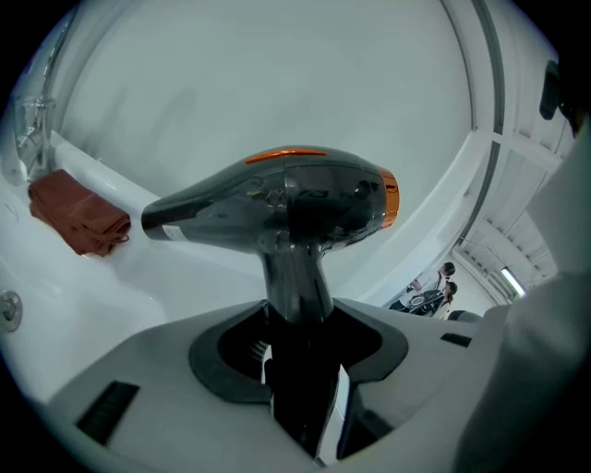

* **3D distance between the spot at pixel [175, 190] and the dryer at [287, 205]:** 14.4 inches
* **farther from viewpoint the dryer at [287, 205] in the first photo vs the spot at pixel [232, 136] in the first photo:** the spot at pixel [232, 136] in the first photo
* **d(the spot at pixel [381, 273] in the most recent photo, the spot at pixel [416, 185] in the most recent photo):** 23.4 inches
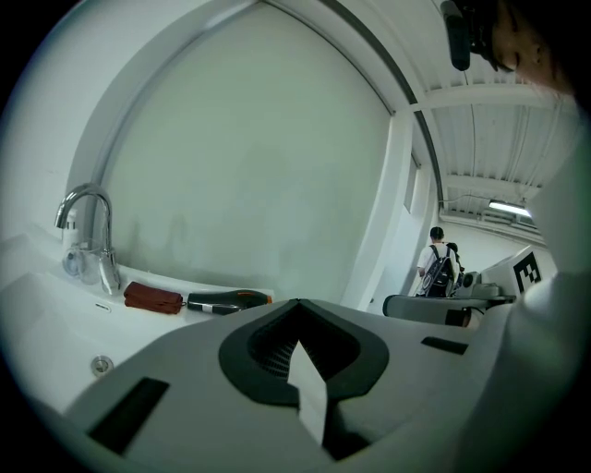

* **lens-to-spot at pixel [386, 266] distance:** 67.3 inches
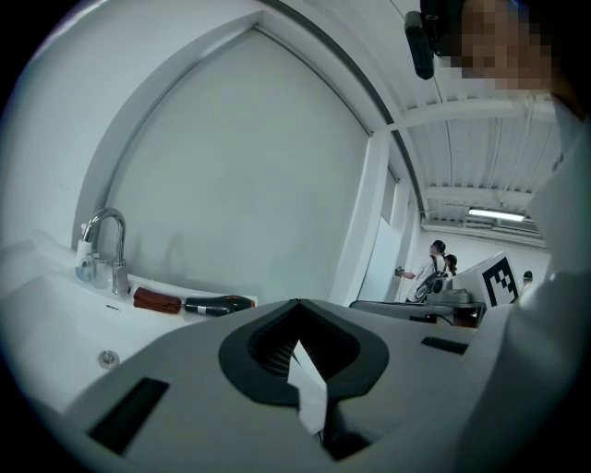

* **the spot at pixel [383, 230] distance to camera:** 75.3 inches
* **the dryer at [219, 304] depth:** 16.0 inches
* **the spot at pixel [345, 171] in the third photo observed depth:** 44.1 inches
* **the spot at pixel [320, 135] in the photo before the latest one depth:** 26.2 inches
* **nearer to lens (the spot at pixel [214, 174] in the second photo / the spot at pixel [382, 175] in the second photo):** the spot at pixel [214, 174] in the second photo
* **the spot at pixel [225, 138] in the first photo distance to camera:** 10.3 inches
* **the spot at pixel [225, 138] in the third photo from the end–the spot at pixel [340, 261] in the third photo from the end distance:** 29.8 inches
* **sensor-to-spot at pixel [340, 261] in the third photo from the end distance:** 30.4 inches
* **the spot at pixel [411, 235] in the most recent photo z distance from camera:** 88.2 inches
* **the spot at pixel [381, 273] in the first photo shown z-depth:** 32.8 inches
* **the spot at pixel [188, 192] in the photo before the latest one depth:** 16.7 inches
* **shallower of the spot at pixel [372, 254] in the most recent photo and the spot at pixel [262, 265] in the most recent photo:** the spot at pixel [262, 265] in the most recent photo
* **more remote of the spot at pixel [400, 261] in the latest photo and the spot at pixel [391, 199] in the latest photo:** the spot at pixel [400, 261] in the latest photo
